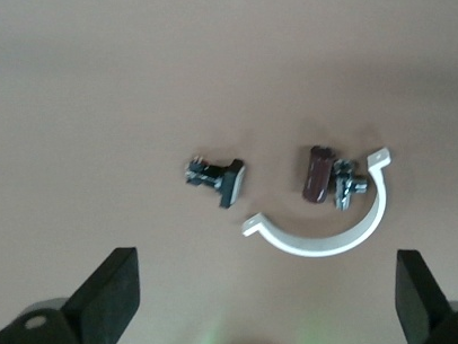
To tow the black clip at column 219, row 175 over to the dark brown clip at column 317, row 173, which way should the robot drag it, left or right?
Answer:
right
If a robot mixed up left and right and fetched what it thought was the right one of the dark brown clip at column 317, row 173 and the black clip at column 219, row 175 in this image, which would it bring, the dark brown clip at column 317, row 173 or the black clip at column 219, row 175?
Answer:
the black clip
